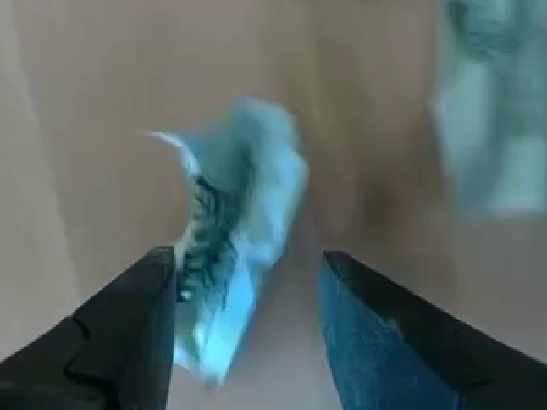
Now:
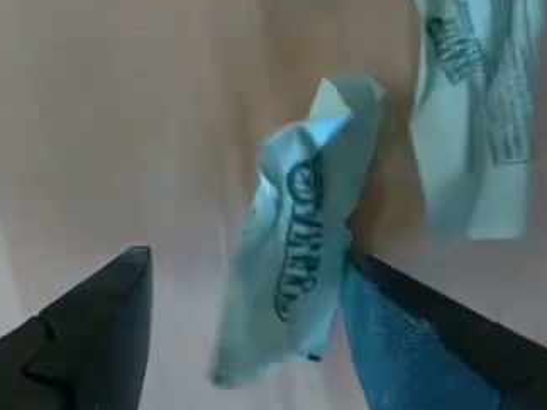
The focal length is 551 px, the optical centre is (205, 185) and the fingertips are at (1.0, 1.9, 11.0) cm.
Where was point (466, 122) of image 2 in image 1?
[488, 98]
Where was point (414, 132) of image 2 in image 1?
[438, 110]
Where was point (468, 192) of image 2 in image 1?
[489, 165]
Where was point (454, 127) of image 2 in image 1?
[477, 103]
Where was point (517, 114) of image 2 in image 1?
[534, 89]
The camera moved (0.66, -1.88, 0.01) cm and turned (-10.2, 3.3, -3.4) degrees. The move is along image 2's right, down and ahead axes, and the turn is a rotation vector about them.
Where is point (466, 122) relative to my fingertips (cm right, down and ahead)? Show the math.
Same point in image 1: (488, 98)
Lens distortion: small
With the camera's turn undone = (488, 98) rotated by (10.2, -3.3, 3.4) degrees = (467, 14)
Shift in y = 14 − 122 = -108 px
Pixels from centre = 14 − 185 = -171 px
Depth = (focal length × move down − pixels from centre × move ahead) ÷ shift = (551 × (-1.88) − (-171) × 0.01) ÷ (-108) = (-1035.88 − (-1.71)) ÷ (-108) = -1034.17 ÷ (-108) = 9.6 cm
Right of the camera = (x − centre x) × depth ÷ focal length = (466 − 205) × 9.6 ÷ 551 = 4.5 cm
Down from the camera = (y − centre y) × depth ÷ focal length = (122 − 185) × 9.6 ÷ 551 = -1.1 cm
Offset = (right, down, depth) − fingertips = (4.5, -1.1, 9.6) − (1.0, 1.9, 11.0) = (3.5, -3.0, -1.4) cm
Between the fingers? no
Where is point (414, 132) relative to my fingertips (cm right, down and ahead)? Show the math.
Same point in image 1: (438, 110)
Lens distortion: small
With the camera's turn undone = (438, 110) rotated by (10.2, -3.3, 3.4) degrees = (417, 23)
Shift in y = 23 − 132 = -109 px
Pixels from centre = 23 − 185 = -162 px
Depth = (focal length × move down − pixels from centre × move ahead) ÷ shift = (551 × (-1.88) − (-162) × 0.01) ÷ (-109) = (-1035.88 − (-1.62)) ÷ (-109) = -1034.26 ÷ (-109) = 9.5 cm
Right of the camera = (x − centre x) × depth ÷ focal length = (414 − 205) × 9.5 ÷ 551 = 3.6 cm
Down from the camera = (y − centre y) × depth ÷ focal length = (132 − 185) × 9.5 ÷ 551 = -0.9 cm
Offset = (right, down, depth) − fingertips = (3.6, -0.9, 9.5) − (1.0, 1.9, 11.0) = (2.6, -2.8, -1.5) cm
Between the fingers? no
